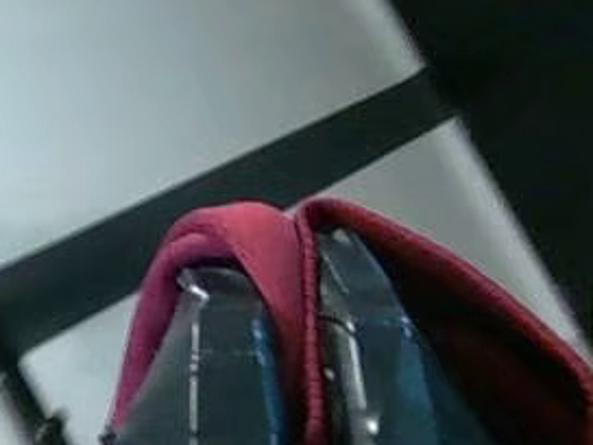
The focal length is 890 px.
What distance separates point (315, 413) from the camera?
78mm

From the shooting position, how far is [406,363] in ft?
0.262

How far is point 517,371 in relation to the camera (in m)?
0.099

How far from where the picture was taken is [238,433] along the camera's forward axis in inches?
2.83
